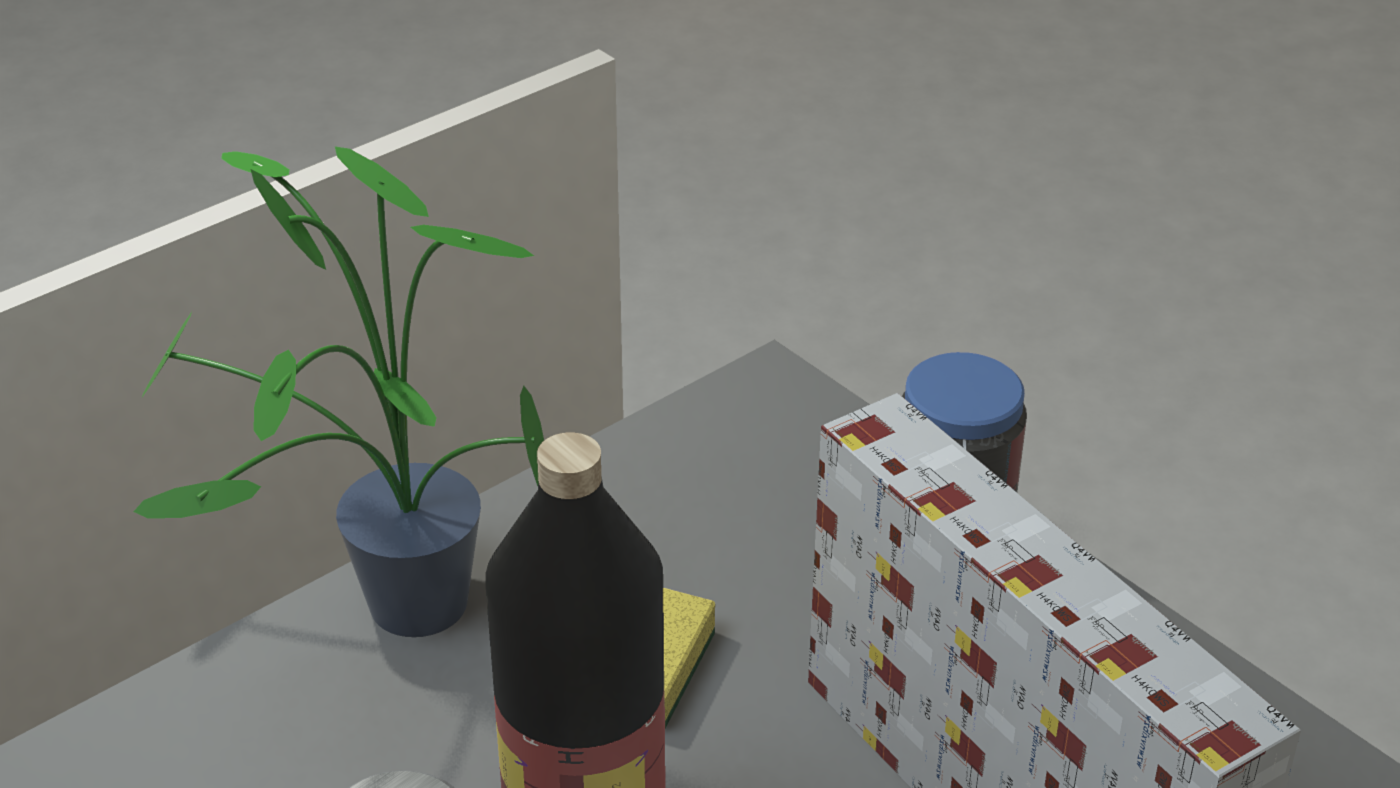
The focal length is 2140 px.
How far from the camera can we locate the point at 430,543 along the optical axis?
130.0 cm

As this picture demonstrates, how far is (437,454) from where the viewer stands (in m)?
1.712

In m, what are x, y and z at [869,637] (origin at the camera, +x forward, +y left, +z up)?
(1.232, -0.098, -0.140)

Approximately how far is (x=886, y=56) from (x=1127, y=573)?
1.155m

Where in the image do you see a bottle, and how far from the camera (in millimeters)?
(577, 634), 1022 millimeters

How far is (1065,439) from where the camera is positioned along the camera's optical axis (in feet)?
8.267

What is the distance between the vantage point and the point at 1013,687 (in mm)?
1117

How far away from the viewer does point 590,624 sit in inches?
40.25

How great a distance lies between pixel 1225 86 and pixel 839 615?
2119mm

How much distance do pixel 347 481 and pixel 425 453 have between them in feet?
0.240

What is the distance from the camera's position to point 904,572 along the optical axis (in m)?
1.172

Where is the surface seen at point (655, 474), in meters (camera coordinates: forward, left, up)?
(1.476, 0.031, -0.056)

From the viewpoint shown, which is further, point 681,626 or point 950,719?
point 681,626

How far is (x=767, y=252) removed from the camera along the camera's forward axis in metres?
2.822

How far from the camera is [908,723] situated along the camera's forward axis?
1228 mm

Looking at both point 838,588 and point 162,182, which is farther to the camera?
point 162,182

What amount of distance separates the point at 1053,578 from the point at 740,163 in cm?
194.8

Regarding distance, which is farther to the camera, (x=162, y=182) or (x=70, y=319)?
(x=162, y=182)
